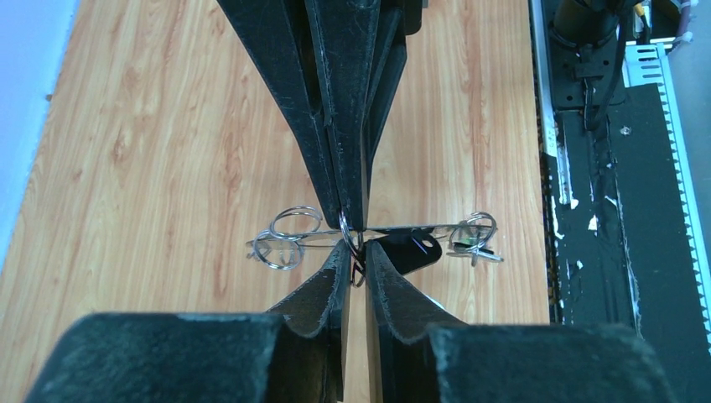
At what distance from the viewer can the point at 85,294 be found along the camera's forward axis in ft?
1.53

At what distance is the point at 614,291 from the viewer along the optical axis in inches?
13.54

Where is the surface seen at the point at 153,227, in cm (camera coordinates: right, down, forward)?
(-27.2, 3.0, 46.9)

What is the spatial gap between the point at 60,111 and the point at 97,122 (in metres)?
0.08

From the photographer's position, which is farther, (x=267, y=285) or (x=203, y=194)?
(x=203, y=194)

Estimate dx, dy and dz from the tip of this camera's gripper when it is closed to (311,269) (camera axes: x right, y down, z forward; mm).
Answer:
(-56, 56, 263)

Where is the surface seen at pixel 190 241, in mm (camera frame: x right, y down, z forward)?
(-215, 46, 453)

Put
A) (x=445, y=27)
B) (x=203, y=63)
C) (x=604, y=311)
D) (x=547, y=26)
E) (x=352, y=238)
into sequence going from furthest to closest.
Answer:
1. (x=203, y=63)
2. (x=445, y=27)
3. (x=547, y=26)
4. (x=604, y=311)
5. (x=352, y=238)

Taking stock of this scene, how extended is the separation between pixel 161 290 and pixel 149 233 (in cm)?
7.8

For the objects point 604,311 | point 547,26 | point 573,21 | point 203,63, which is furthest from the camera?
point 203,63

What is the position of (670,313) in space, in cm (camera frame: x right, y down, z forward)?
(28.3, 10.0, 32.9)

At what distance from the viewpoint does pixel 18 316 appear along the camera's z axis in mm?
478

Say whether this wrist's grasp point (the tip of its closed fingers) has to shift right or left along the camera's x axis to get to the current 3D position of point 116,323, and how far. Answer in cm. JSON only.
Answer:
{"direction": "left", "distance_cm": 2.1}

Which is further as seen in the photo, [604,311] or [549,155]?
[549,155]

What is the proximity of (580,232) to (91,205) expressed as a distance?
0.61 meters

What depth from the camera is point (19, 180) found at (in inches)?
21.11

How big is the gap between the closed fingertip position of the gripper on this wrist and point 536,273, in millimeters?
283

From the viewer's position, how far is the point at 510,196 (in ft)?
1.27

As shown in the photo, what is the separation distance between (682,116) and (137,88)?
69.1 cm

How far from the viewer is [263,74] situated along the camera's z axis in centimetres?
10.3

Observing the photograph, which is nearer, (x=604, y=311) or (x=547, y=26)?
(x=604, y=311)

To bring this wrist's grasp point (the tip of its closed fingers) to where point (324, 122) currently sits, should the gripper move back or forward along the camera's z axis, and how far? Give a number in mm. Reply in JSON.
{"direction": "back", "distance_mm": 38}

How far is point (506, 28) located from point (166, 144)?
0.47 meters

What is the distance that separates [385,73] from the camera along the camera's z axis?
144 millimetres

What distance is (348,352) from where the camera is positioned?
0.38 metres

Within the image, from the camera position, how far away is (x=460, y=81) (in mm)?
431

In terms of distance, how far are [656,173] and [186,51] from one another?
0.61 meters
